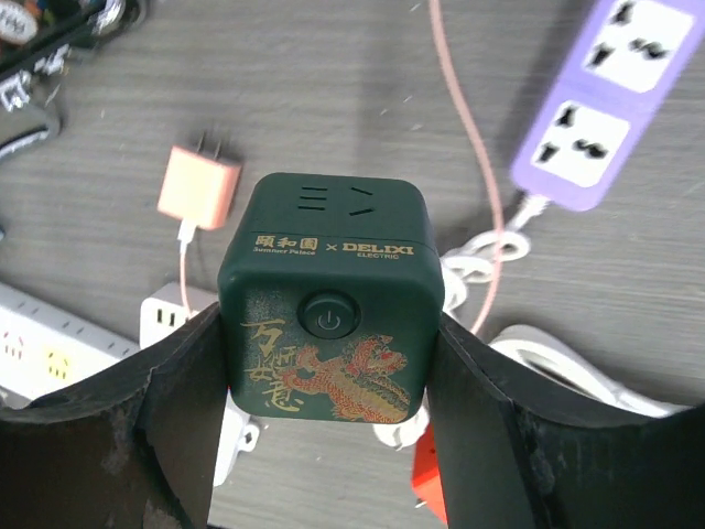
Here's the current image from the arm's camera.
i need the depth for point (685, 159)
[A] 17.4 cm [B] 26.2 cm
B
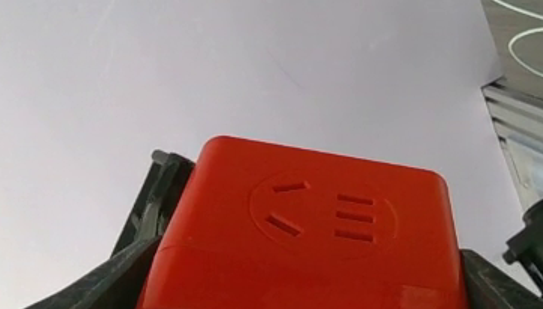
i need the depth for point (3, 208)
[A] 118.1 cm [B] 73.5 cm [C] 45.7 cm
B
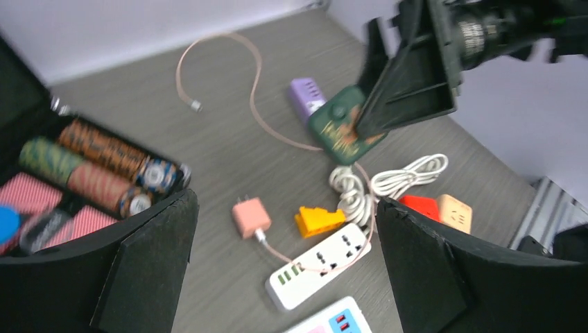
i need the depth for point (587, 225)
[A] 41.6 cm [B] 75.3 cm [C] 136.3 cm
A
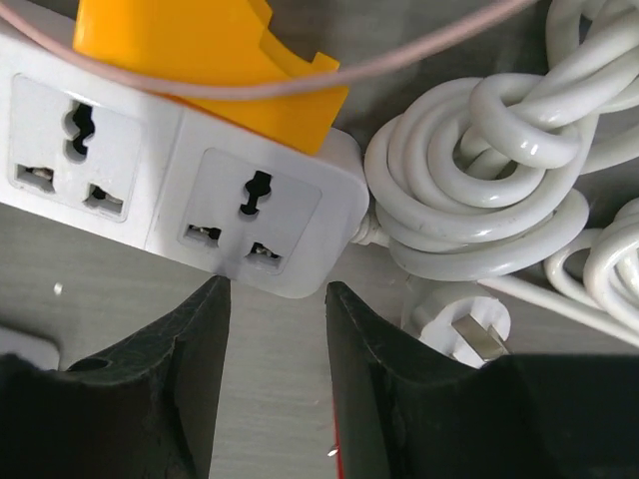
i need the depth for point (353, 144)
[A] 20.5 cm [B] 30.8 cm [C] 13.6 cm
C
